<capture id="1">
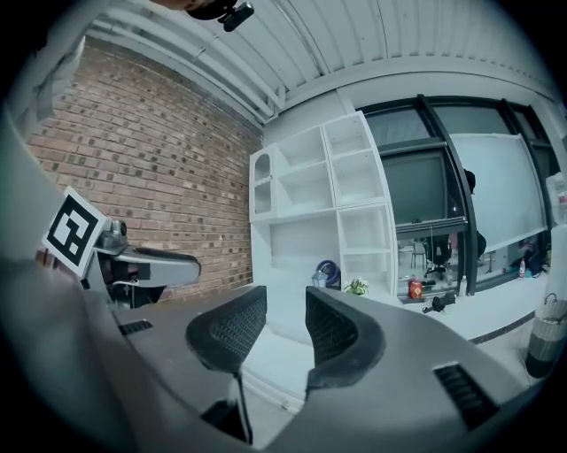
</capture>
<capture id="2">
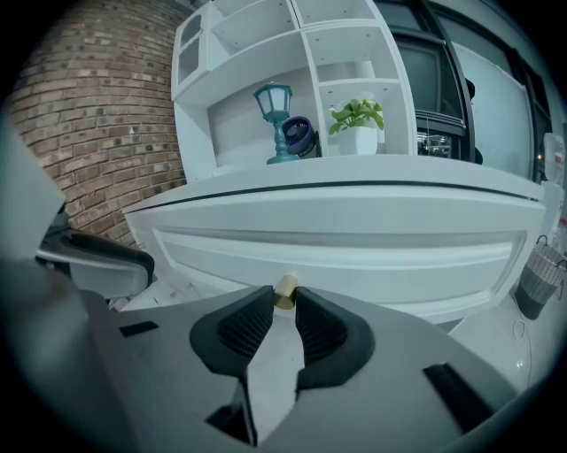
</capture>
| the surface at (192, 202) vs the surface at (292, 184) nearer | surface at (292, 184) |
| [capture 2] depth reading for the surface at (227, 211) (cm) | 12 |
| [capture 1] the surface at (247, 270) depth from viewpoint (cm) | 119 |
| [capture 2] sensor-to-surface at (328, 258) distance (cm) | 11 |
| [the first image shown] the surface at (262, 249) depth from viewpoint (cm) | 121 |
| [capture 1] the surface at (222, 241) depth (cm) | 102 |
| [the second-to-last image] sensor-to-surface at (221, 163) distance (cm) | 107 |
